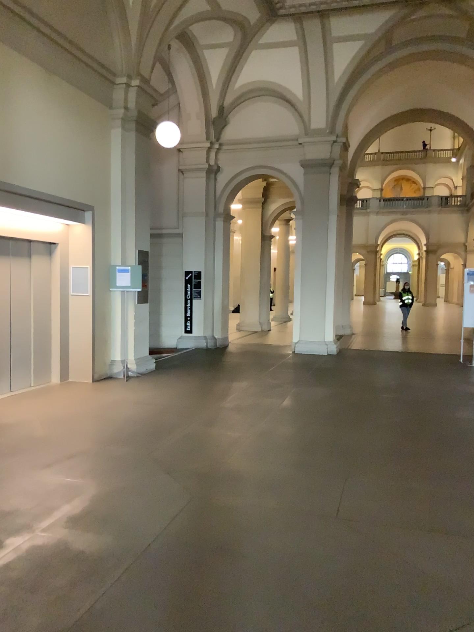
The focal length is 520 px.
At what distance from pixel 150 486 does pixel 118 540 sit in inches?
31.3

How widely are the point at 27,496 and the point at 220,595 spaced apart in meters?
1.76

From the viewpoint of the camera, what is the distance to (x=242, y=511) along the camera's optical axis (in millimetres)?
3537

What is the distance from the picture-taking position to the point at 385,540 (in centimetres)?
319

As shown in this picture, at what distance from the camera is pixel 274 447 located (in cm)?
485

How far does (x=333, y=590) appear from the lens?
8.77ft

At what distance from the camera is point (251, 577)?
2766 mm

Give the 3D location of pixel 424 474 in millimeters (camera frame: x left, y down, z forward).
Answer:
(-1534, 1341, 4266)

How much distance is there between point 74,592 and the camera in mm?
2604

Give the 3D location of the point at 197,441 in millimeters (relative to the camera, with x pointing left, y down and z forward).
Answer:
(362, 1249, 4934)

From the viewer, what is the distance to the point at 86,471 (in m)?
4.15

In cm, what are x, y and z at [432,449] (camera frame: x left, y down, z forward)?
(-180, 129, 482)

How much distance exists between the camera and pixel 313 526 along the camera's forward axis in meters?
3.35

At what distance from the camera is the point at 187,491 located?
3.84m
